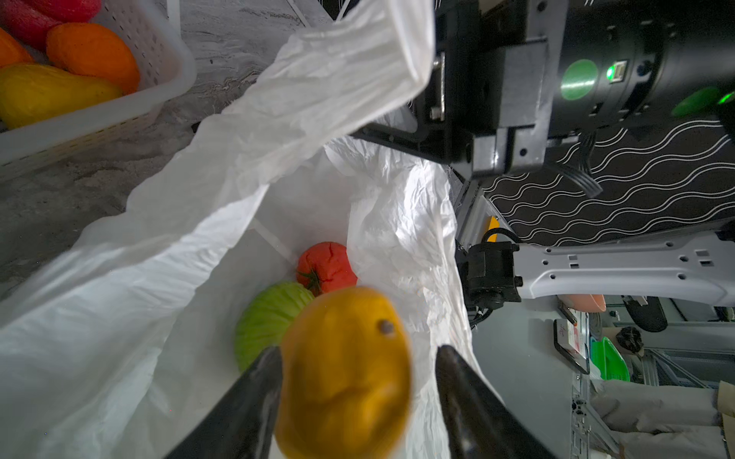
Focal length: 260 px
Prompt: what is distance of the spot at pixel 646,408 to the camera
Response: about 35.4 inches

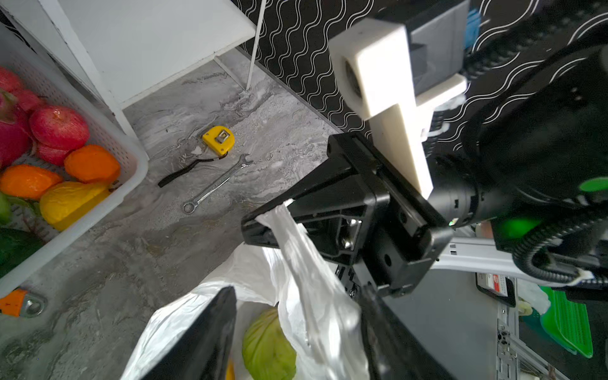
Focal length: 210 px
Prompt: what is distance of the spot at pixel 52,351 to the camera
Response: about 11.7 inches

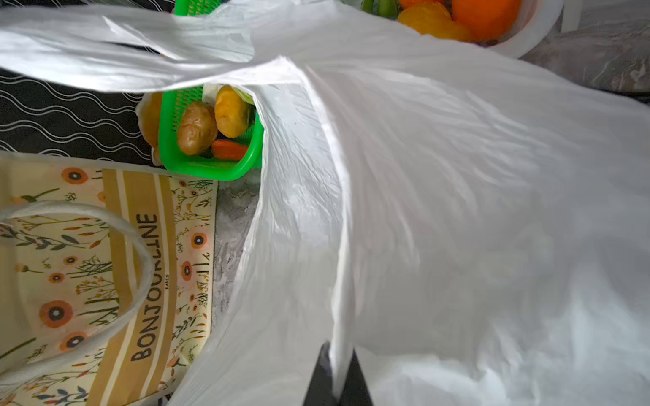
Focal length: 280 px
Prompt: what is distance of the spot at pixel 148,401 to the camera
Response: about 17.6 inches

